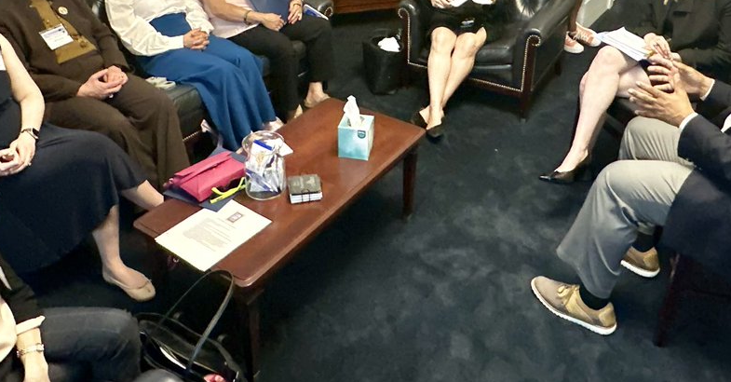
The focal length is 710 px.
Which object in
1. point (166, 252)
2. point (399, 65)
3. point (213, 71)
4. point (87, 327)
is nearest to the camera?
point (87, 327)

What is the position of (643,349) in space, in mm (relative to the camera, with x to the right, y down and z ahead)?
(910, 519, 2281)

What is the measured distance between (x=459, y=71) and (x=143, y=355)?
7.34ft

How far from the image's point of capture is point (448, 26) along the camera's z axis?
3.67 m

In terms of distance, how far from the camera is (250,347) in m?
2.11

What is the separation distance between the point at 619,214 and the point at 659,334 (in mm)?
449

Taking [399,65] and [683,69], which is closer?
[683,69]

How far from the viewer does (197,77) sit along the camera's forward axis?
310 centimetres

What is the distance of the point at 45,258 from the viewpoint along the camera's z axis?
8.01ft

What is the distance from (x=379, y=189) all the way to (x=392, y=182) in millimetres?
82

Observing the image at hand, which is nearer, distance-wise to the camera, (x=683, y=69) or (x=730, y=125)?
(x=730, y=125)

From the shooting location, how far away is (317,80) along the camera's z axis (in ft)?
12.1

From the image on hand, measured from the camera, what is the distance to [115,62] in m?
3.03

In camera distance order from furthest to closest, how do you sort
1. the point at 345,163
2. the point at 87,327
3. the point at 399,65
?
the point at 399,65
the point at 345,163
the point at 87,327

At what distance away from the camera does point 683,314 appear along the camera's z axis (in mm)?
2405

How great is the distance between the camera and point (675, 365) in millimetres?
2221

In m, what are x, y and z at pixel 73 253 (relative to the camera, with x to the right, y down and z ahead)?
(-1.10, 0.24, 2.72)

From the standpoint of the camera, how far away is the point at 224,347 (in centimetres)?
221

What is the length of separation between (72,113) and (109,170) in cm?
43

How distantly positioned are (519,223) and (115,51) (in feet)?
6.09

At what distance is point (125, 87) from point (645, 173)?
2023 millimetres

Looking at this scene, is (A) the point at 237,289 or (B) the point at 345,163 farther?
(B) the point at 345,163

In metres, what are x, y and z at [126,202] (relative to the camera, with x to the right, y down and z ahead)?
(-0.99, 0.05, 3.00)
